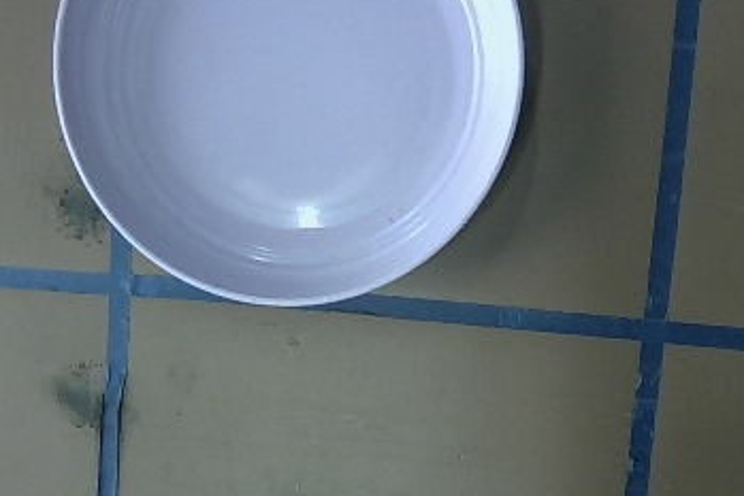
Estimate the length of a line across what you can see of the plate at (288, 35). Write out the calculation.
True span ≈ 19.6 cm
Edge pixels: (54, 61), (521, 61)
Span in the image = 521 - 54 = 467 px
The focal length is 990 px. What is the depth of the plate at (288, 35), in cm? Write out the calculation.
Depth = focal length * true span / span in the image = 990 * 19.6 / 467 = 41.6 cm
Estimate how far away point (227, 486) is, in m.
0.451
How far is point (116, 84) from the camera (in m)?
0.428
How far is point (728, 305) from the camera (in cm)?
42.0
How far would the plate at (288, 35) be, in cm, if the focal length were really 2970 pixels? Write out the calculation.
Depth = focal length * true span / span in the image = 2970 * 19.6 / 467 = 124.7 cm
